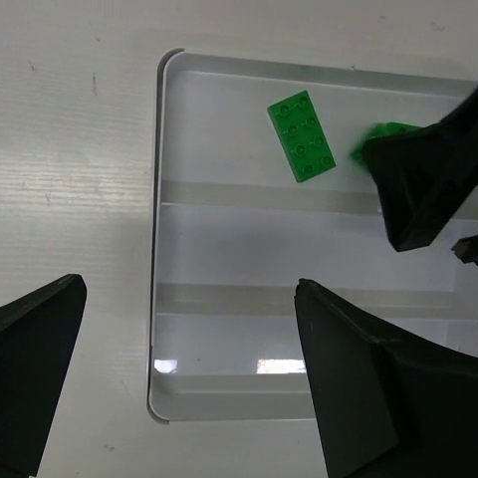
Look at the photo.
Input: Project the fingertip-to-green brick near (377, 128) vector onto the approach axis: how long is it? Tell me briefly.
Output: 191 mm.
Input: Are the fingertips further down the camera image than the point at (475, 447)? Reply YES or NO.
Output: NO.
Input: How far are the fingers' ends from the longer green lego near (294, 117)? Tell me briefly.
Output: About 201 mm from the longer green lego near (294, 117).
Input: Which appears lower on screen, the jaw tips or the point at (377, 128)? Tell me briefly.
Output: The jaw tips are lower in the photo.
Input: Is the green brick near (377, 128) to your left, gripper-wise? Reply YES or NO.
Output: NO.
